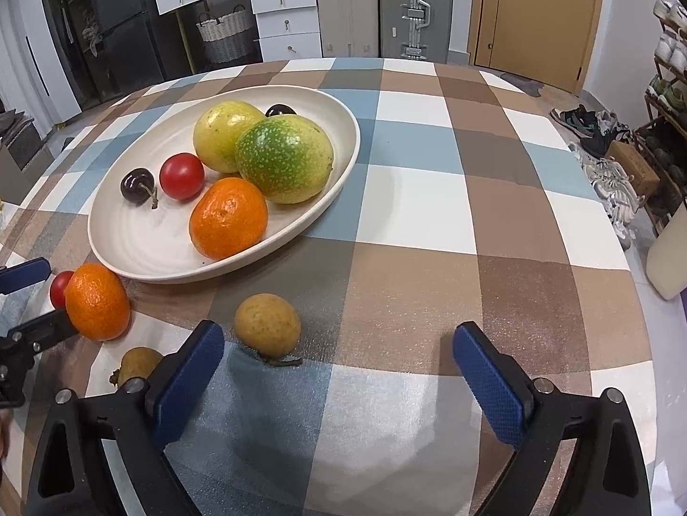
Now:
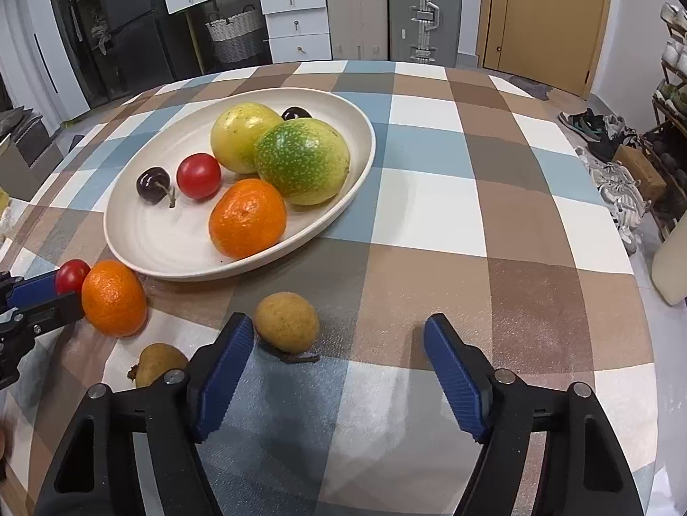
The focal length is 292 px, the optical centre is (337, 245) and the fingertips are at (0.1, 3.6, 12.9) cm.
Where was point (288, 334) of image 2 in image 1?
[267, 337]
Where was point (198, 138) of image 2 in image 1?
[183, 138]
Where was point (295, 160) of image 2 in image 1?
[275, 157]
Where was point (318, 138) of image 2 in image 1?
[299, 134]
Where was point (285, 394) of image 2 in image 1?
[267, 399]
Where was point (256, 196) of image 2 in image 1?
[235, 195]
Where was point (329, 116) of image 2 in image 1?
[313, 113]
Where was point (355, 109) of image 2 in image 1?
[340, 105]
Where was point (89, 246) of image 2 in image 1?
[76, 250]
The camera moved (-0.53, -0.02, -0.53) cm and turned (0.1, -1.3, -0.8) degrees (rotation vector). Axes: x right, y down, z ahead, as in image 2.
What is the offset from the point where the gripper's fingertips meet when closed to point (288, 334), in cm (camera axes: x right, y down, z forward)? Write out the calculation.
In image 1: (267, 337)
Lens distortion: too large to triangulate
Depth by eye ≈ 11.4 cm
Right of the camera ≈ -2.0 cm
Down from the camera ≈ 3.6 cm
From the fingertips = (right, down, depth) − fingertips = (-2.0, 3.6, 11.4) − (0.1, 3.6, 12.9) = (-2.1, 0.0, -1.5) cm
Would the fingertips close on that exact spot? maybe
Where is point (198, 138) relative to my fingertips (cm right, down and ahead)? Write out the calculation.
In image 1: (183, 138)
Lens distortion: too large to triangulate
Depth by eye ≈ 23.9 cm
Right of the camera ≈ -13.2 cm
Down from the camera ≈ -10.1 cm
From the fingertips = (right, down, depth) − fingertips = (-13.2, -10.1, 23.9) − (0.1, 3.6, 12.9) = (-13.3, -13.7, 11.0) cm
Would the fingertips close on that exact spot? no
